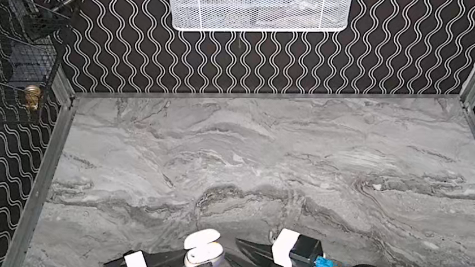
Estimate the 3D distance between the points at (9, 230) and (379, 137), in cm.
95.4
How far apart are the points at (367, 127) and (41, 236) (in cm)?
86.5
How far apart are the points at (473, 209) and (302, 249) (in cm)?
73.5
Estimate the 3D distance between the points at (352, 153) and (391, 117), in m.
0.176
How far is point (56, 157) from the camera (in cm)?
111.3
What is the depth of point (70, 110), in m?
1.226
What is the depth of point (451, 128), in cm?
116.0
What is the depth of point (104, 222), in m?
0.975
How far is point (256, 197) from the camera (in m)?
1.019
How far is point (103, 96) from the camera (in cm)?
124.8
